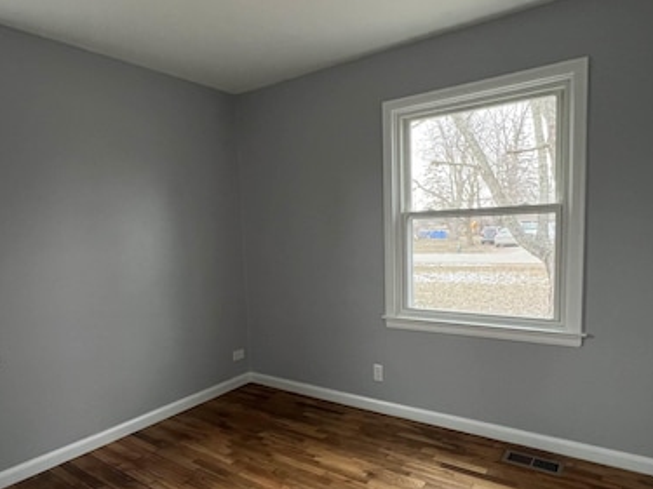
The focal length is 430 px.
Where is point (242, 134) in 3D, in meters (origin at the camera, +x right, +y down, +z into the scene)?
(-0.74, -0.94, 3.89)

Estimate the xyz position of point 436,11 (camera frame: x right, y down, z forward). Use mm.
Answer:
(614, -1301, 2583)

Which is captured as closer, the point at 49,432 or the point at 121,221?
the point at 49,432

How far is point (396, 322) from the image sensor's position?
3.12m

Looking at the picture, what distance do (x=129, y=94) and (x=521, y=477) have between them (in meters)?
3.47

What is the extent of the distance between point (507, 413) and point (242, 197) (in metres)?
2.71

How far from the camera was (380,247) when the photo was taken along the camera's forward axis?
3185 mm

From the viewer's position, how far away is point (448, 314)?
9.70 ft

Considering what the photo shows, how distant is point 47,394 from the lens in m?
2.58

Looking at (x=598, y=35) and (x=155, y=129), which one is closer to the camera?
(x=598, y=35)

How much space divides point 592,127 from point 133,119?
2896 mm

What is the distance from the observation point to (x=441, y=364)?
9.67ft

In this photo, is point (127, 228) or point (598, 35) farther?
point (127, 228)

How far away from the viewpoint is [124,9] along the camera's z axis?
241 cm

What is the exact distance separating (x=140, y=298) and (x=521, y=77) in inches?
113

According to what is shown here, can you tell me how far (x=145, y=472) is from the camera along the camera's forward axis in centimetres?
247

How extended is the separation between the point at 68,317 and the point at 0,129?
45.5 inches

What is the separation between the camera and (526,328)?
8.67 feet

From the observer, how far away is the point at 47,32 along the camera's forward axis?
2620 mm

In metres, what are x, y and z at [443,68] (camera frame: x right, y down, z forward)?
(0.74, -1.10, 2.89)

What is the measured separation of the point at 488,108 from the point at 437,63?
1.46 feet
